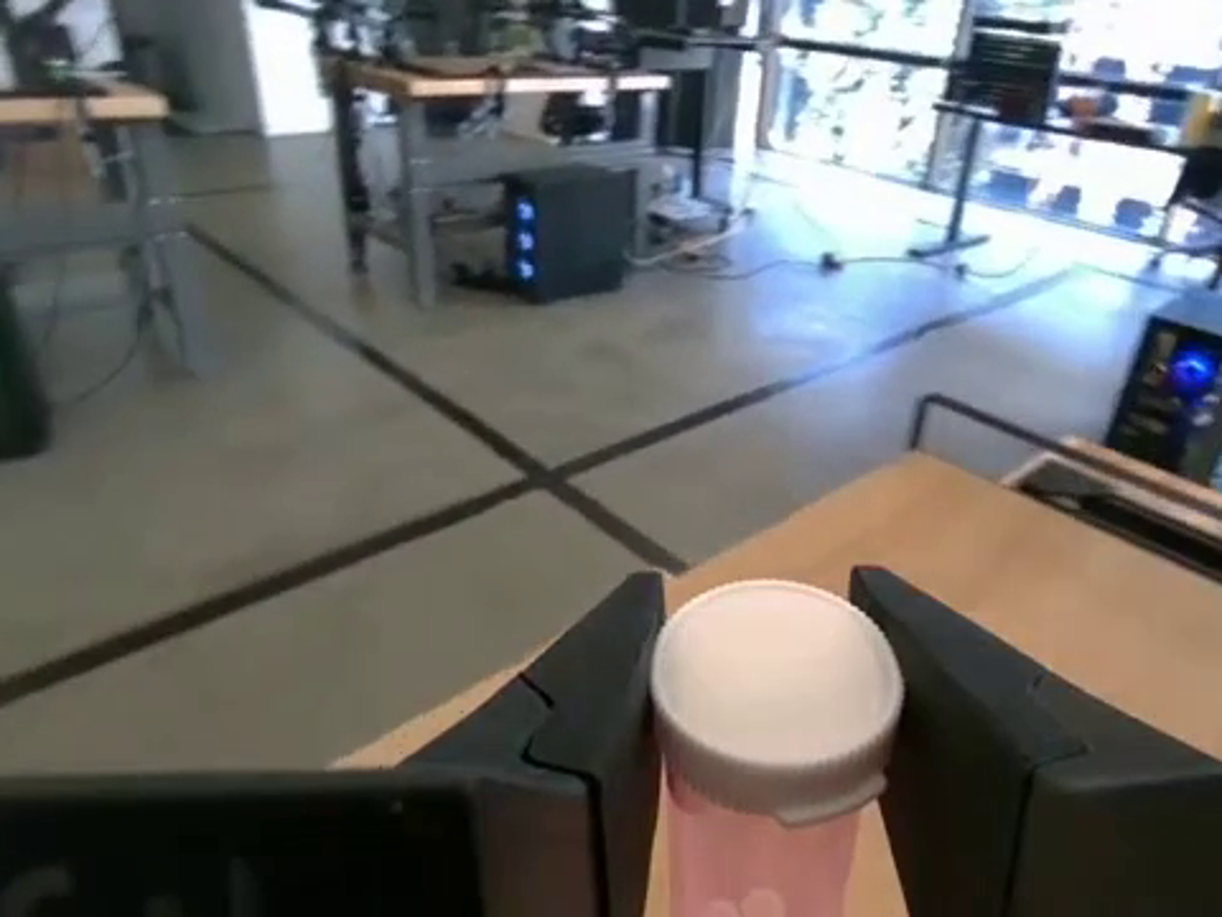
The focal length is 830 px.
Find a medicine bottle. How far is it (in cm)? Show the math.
Position in the image: (775, 727)
Endpoints: (660, 748), (889, 748)
Apparent size = 889 - 660 = 229 px
Physical size ≈ 2.2 cm
Depth = focal length * physical size / apparent size = 830 * 2.2 / 229 = 8.0 cm
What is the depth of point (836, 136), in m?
4.634
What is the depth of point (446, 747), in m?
0.062
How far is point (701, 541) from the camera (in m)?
2.013
